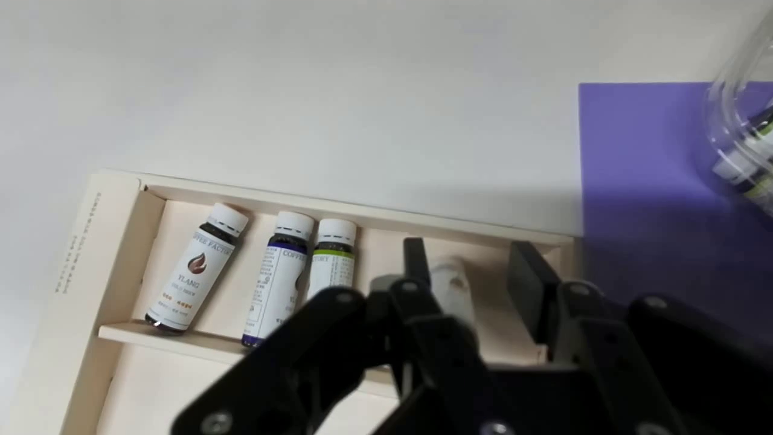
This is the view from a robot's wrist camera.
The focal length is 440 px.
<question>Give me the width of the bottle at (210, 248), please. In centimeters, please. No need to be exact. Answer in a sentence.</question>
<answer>A grasp on the bottle at (210, 248) requires a jaw opening of about 2 cm.</answer>
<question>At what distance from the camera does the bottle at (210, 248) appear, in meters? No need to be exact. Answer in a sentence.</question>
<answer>The camera is separated from the bottle at (210, 248) by 0.25 m.</answer>
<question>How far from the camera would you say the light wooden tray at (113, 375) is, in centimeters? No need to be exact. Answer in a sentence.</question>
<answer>The estimated depth of the light wooden tray at (113, 375) from the camera is 26 cm.</answer>
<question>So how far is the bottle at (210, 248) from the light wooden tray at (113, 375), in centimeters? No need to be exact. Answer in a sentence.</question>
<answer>The distance from the bottle at (210, 248) to the light wooden tray at (113, 375) is 10 cm.</answer>
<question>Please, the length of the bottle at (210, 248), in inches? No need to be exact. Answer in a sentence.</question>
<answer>The longest visible dimension of the bottle at (210, 248) is 3 in.</answer>
